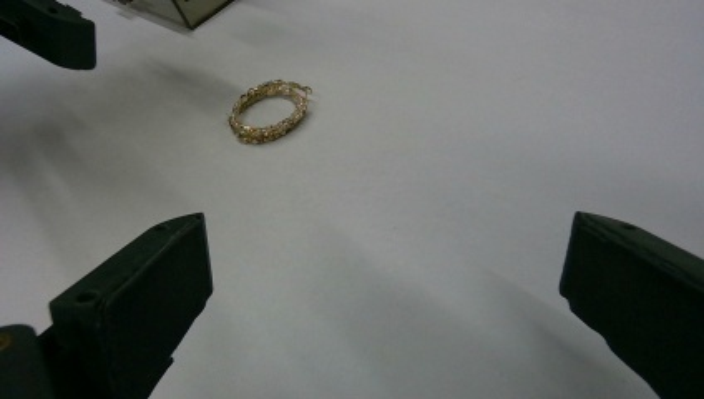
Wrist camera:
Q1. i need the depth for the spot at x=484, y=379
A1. 10.4 cm.

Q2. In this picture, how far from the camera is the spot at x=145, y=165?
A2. 19.7 cm.

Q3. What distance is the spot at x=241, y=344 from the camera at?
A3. 12.4 cm.

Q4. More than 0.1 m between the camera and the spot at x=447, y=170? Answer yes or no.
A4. Yes.

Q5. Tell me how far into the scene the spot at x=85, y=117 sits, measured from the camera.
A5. 24.3 cm.

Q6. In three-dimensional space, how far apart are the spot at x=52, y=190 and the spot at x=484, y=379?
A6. 23.3 cm.

